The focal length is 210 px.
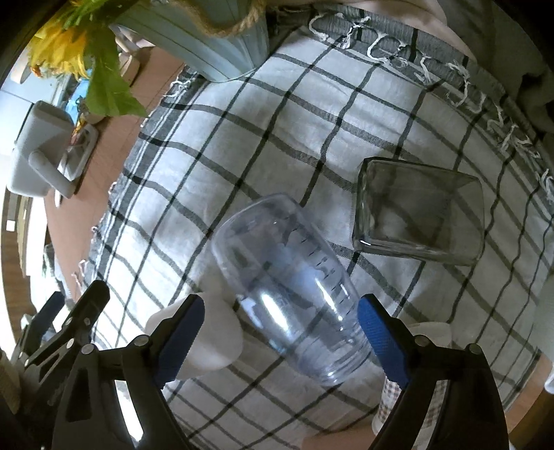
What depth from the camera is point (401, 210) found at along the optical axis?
5.14 inches

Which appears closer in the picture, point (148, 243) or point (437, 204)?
point (437, 204)

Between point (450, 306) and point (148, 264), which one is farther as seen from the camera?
point (148, 264)

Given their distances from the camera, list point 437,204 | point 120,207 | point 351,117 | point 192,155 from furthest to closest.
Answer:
point 120,207
point 192,155
point 351,117
point 437,204

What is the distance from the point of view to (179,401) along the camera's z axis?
0.646ft

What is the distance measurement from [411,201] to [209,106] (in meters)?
0.228

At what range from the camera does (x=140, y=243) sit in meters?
0.213

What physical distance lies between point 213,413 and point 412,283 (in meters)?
0.263

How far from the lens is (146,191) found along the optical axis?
21.5 centimetres

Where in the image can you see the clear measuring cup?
(294, 294)

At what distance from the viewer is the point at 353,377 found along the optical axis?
157 mm

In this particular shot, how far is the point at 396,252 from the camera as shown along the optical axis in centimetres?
11.8

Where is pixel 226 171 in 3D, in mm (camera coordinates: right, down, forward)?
(-51, -64, 193)

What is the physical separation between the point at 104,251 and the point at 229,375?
0.242 meters

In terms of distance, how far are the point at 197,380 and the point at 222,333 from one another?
11.9 cm

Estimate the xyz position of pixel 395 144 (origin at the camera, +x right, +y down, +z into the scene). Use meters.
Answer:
(0.104, -0.084, 0.159)

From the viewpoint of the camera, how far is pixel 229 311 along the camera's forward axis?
0.561 feet

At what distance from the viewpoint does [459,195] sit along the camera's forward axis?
133mm
